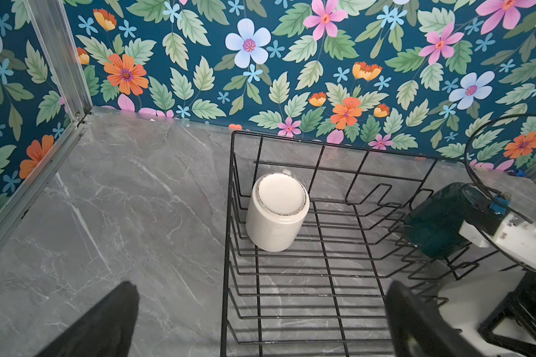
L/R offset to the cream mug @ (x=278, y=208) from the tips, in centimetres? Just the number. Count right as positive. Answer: 1.7
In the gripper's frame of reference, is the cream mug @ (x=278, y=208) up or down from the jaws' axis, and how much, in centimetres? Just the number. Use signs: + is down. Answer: 12.7
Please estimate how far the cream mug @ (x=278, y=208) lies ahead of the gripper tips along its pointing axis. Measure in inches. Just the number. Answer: 8.1
